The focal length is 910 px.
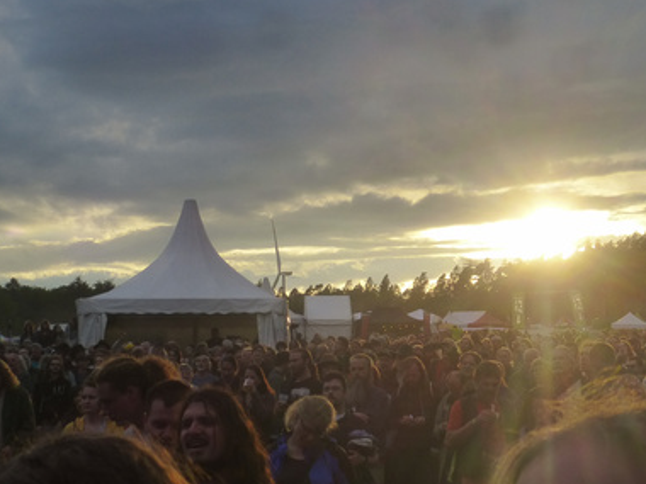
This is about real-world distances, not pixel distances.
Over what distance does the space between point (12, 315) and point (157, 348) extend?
211 ft

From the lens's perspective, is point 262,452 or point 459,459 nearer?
point 262,452

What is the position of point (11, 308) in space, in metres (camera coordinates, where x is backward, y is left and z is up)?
(-78.00, 26.42, -5.60)

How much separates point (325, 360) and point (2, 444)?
677 centimetres

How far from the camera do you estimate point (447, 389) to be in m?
11.7

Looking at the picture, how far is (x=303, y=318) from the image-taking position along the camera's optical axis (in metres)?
37.2

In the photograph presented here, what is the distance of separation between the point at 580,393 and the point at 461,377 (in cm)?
867

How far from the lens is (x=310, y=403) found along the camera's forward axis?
226 inches

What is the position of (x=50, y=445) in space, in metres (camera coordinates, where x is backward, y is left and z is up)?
(-1.58, 0.46, -0.35)

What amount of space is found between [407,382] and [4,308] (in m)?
71.1

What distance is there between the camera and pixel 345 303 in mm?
38655

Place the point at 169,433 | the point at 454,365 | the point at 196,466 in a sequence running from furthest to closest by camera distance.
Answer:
the point at 454,365 > the point at 169,433 > the point at 196,466

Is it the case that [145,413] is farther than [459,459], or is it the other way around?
[459,459]

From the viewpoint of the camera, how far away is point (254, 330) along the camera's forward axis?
2556 centimetres

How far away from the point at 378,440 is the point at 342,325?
26683 millimetres

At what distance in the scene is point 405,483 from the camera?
35.5 feet

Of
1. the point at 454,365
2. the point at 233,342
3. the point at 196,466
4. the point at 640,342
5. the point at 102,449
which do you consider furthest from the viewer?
the point at 640,342

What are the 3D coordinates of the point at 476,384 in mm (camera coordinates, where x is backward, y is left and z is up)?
(-9061, -1522, -1411)

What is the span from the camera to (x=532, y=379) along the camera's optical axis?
983 cm

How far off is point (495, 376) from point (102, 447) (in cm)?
758

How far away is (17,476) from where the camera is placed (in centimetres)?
151

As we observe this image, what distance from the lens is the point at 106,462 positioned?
155 centimetres

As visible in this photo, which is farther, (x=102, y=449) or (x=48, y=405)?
(x=48, y=405)
